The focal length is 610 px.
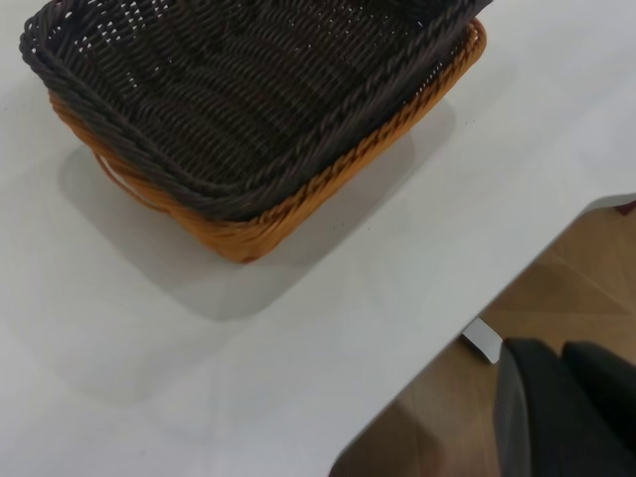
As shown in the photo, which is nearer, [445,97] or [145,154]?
[145,154]

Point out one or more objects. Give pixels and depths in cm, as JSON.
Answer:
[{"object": "brown basket", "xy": [268, 224], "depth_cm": 38.0}, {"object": "black basket", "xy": [239, 90], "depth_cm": 51.0}, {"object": "white table bracket", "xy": [484, 340], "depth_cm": 137.5}]

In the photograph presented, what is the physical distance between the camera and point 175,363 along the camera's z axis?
0.396 meters

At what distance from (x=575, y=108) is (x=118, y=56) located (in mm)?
404

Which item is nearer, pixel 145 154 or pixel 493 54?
pixel 145 154

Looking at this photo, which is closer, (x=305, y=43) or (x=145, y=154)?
(x=145, y=154)

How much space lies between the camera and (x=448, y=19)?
429 mm

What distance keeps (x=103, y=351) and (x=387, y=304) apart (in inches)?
7.66

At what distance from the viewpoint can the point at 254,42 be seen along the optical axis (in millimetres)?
541

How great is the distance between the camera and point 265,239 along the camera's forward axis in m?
0.392

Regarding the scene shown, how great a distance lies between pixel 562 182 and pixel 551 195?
0.020 meters

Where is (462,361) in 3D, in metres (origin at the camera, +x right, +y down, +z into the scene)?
(0.311, 0.261, 1.378)

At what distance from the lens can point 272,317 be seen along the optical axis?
1.398ft

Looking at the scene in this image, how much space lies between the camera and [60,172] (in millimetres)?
473

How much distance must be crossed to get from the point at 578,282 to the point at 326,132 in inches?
50.10

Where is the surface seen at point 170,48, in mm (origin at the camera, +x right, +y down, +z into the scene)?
(-126, -161, 499)

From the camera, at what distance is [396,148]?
52.5 cm

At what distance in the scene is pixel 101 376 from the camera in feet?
1.262
